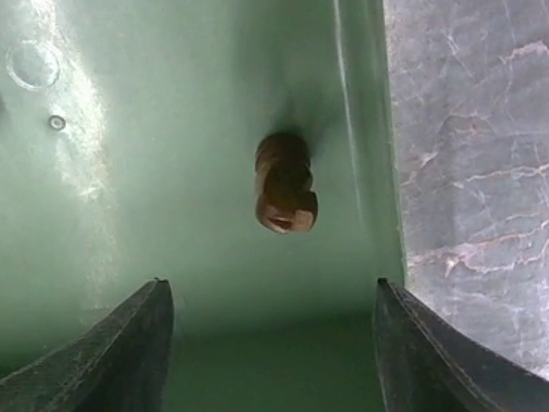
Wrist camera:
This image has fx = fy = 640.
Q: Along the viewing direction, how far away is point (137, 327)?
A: approx. 4.5 inches
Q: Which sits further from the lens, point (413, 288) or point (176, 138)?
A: point (413, 288)
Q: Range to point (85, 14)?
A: approx. 6.9 inches
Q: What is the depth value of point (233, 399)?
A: approx. 8.5 inches
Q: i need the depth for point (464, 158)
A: approx. 8.0 inches
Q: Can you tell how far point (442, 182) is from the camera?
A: approx. 8.2 inches
